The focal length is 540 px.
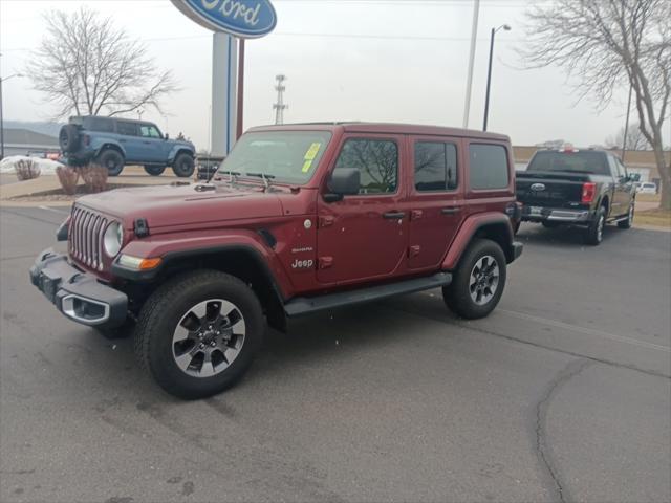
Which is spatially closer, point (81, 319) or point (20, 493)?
point (20, 493)

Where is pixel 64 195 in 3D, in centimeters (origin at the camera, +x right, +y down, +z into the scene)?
(-835, -173, 1666)

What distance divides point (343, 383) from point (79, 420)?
1744mm

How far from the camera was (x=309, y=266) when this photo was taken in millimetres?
4094

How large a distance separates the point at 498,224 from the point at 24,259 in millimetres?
6496

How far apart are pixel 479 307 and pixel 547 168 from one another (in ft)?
26.4

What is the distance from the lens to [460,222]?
5289mm

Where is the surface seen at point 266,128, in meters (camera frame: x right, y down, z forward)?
(-0.64, -1.15, 5.05)

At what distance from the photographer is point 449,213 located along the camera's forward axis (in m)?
5.12

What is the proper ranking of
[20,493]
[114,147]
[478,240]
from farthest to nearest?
1. [114,147]
2. [478,240]
3. [20,493]

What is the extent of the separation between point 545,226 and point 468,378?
10071mm

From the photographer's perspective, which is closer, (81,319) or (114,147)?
(81,319)

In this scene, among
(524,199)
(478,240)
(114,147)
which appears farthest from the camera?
(114,147)

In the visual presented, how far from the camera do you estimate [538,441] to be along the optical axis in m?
3.23

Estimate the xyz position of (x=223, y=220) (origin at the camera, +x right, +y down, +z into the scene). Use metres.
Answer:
(-0.75, -0.21, 3.62)

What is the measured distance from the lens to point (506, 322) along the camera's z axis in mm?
5652

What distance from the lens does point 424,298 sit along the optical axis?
21.1 feet

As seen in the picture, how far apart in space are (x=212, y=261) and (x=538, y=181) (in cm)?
881

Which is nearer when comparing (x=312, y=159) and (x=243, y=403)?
(x=243, y=403)

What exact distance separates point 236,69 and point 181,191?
10.3 metres

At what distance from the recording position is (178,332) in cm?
344

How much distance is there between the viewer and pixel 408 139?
479 centimetres

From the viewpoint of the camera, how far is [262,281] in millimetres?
3932
